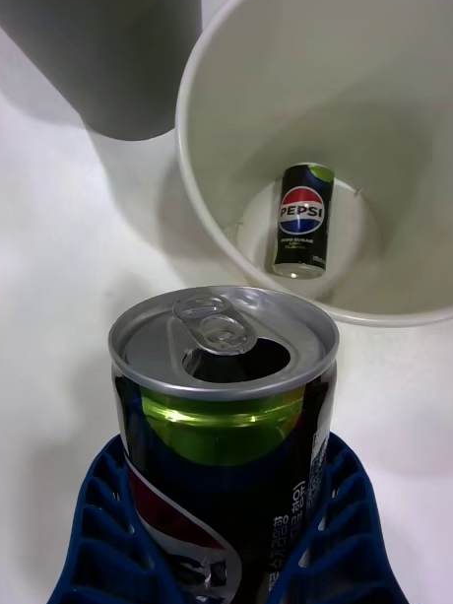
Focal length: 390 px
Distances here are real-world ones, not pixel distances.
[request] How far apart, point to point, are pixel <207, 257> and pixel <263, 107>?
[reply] 16.5 centimeters
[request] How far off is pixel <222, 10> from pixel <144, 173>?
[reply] 24.6 centimeters
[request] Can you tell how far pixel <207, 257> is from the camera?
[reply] 41.9 centimeters
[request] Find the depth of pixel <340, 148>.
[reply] 37.2 centimeters
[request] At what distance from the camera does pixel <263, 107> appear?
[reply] 29.9 centimeters
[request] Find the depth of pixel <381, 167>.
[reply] 36.6 centimeters
